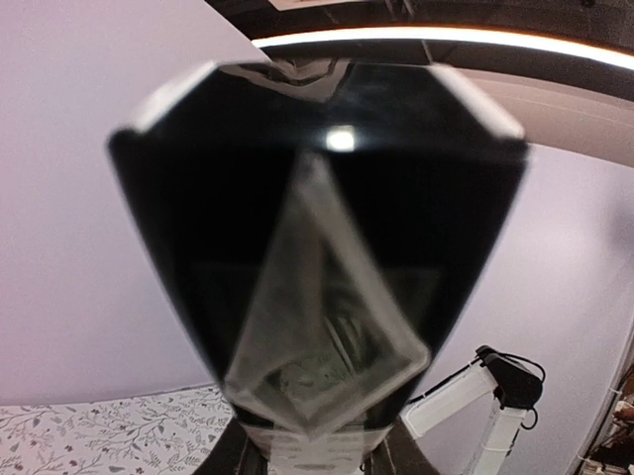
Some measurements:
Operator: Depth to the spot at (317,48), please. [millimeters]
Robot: The depth is 2851 millimeters.
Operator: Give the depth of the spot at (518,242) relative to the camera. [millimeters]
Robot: That's 725 millimeters.
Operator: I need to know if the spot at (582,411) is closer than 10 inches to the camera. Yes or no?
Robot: No
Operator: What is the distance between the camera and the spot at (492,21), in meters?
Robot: Roughly 1.966 meters from the viewpoint.
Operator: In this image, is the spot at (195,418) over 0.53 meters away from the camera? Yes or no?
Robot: Yes
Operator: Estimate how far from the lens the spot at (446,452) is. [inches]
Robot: Approximately 27.2 inches.
